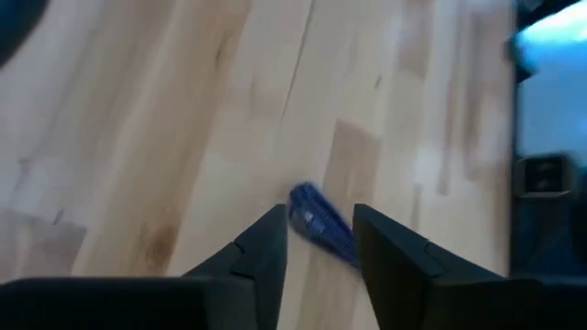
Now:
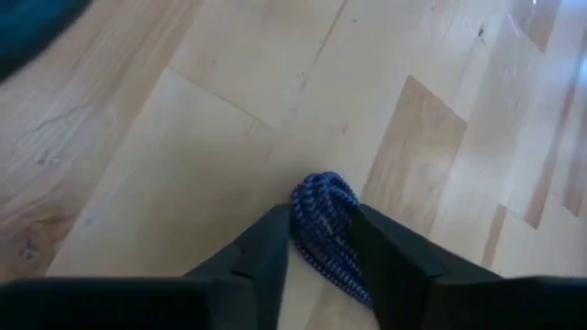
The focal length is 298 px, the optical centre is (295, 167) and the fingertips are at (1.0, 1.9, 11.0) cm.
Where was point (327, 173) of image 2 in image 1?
[306, 182]
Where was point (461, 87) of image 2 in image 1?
[373, 118]
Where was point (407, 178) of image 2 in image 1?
[350, 177]
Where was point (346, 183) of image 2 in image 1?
[312, 186]
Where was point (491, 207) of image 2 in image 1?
[409, 186]
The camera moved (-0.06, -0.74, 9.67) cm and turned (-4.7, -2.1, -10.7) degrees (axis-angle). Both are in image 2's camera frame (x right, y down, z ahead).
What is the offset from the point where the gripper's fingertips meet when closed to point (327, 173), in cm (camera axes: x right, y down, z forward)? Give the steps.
In image 1: (306, 182)
Lens distortion: small
Corrected for the turn = (306, 182) rotated by (4.7, 2.1, 10.7) degrees = (316, 160)
Parallax in y = 160 − 173 = -13 px
Pixels from centre = 160 − 167 = -7 px
Depth = (focal length × move down − pixels from centre × move ahead) / parallax = (298 × (-0.74) − (-7) × 9.67) / (-13) = (-220.52 − (-67.69)) / (-13) = -152.83 / (-13) = 11.8 cm
Right of the camera = (x − centre x) × depth / focal length = (327 − 295) × 11.8 / 298 = 1.3 cm
Down from the camera = (y − centre y) × depth / focal length = (173 − 167) × 11.8 / 298 = 0.2 cm
From the fingertips = (right, down, depth) − fingertips = (1.3, 0.2, 11.8) − (1.0, 1.9, 11.0) = (0.3, -1.7, 0.8) cm
Would closing now pinch that exact spot? maybe
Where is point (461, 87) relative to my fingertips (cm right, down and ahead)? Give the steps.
In image 1: (373, 118)
Lens distortion: small
Corrected for the turn = (373, 118) rotated by (4.7, 2.1, 10.7) degrees = (396, 109)
Parallax in x = 396 − 461 = -65 px
Pixels from centre = 396 − 295 = 101 px
Depth = (focal length × move right − pixels from centre × move ahead) / parallax = (298 × (-0.06) − 101 × 9.67) / (-65) = (-17.88 − 976.67) / (-65) = -994.55 / (-65) = 15.3 cm
Right of the camera = (x − centre x) × depth / focal length = (461 − 295) × 15.3 / 298 = 8.5 cm
Down from the camera = (y − centre y) × depth / focal length = (87 − 167) × 15.3 / 298 = -4.1 cm
From the fingertips = (right, down, depth) − fingertips = (8.5, -4.1, 15.3) − (1.0, 1.9, 11.0) = (7.5, -6.0, 4.3) cm
Would closing now pinch that exact spot? no
